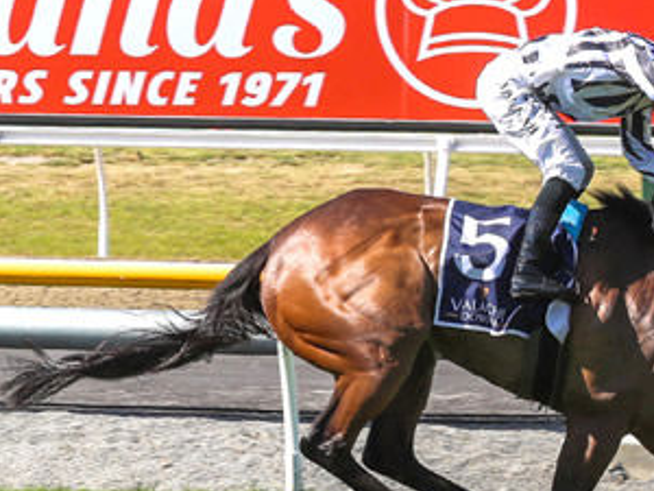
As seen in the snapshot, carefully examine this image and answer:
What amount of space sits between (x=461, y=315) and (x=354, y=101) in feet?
22.0

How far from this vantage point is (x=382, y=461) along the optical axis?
40.3 feet

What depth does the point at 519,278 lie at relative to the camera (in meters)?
11.3

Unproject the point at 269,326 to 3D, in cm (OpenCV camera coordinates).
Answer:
(-19, 26, 1275)

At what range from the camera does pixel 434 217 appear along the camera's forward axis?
11.8 meters

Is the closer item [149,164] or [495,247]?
[495,247]

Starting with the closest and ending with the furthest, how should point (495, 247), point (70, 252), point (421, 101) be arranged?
point (495, 247), point (421, 101), point (70, 252)

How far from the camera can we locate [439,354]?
1196cm

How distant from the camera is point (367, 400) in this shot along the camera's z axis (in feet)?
37.6

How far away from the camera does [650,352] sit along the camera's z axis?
37.1 ft

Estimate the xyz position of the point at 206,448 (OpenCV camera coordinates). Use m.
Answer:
(-0.48, 0.80, 15.67)

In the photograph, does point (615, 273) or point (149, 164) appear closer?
point (615, 273)

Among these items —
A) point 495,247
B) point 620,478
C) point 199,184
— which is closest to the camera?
point 495,247

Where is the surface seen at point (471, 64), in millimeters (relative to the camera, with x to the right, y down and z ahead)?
(655, -817, 17862)

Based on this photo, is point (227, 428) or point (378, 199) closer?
point (378, 199)

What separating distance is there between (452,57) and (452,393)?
8.14ft

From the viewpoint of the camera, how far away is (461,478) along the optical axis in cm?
1514

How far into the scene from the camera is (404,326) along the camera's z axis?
1146 centimetres

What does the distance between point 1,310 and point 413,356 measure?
5909mm

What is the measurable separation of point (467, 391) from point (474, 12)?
9.26ft

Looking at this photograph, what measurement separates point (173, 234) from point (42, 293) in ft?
30.3

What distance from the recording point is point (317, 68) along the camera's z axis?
18157 millimetres

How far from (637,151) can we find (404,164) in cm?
3224
